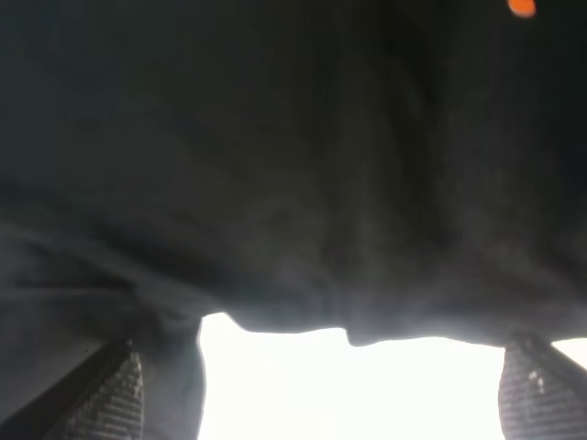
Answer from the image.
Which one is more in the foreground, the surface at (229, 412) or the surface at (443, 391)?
the surface at (443, 391)

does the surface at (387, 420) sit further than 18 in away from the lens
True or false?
false

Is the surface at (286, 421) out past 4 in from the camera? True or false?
true

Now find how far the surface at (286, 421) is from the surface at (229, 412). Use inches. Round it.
1 in

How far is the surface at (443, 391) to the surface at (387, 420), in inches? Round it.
1 in

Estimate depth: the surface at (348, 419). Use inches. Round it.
8 in

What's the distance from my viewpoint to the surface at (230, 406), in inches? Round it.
8 in

